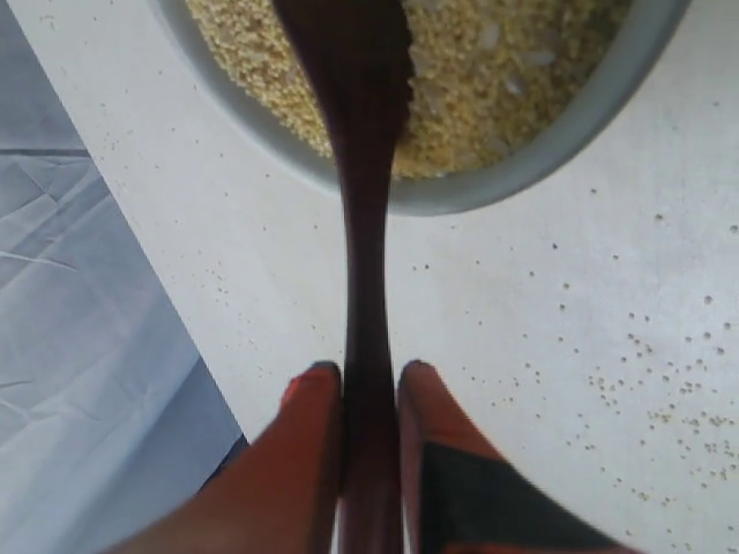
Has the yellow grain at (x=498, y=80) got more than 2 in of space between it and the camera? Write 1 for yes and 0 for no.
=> 1
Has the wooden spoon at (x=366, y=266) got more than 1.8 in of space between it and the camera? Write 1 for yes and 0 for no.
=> 1
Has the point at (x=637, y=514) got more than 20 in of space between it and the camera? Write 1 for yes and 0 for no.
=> 0
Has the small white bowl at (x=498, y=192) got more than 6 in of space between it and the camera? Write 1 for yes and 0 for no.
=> 0
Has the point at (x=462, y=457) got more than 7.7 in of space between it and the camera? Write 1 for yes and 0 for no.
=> 0
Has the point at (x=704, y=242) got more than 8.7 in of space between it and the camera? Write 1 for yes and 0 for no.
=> 0
